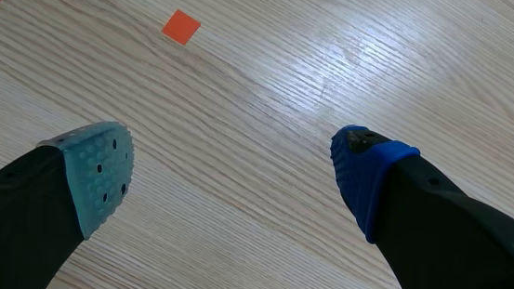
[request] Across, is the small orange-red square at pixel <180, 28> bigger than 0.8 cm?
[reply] Yes.
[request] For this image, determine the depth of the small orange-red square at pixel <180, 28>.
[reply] ~25.4 cm.
